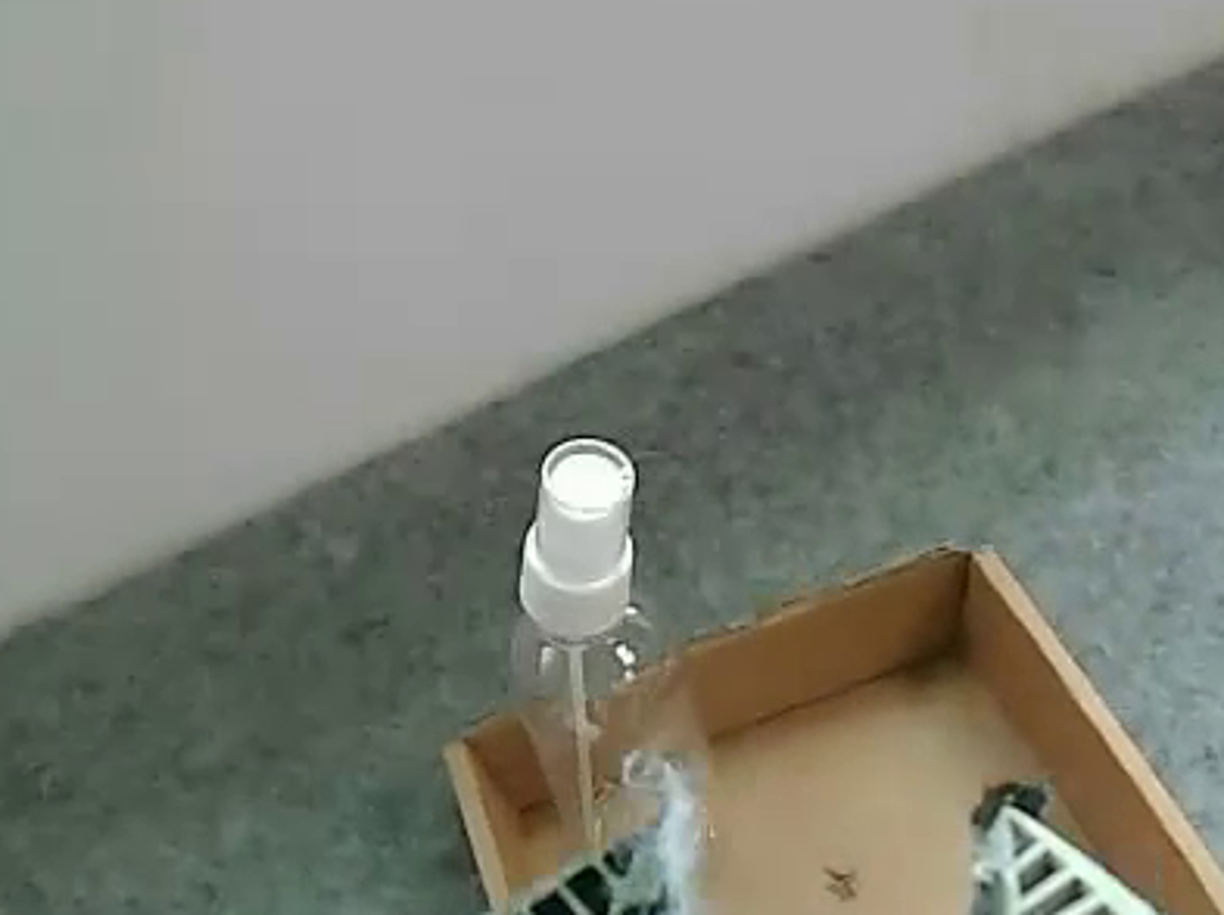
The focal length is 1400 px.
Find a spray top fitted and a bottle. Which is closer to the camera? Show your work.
Spray top fitted: pixel (577, 539), depth ≈ 27.0 cm
Bottle: pixel (599, 683), depth ≈ 30.6 cm
Comparison: 27.0 < 30.6
Answer: spray top fitted
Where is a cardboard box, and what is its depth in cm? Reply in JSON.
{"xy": [870, 704], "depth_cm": 39.6}
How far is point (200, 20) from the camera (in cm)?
37.2
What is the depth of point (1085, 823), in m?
0.359
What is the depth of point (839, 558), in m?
0.434
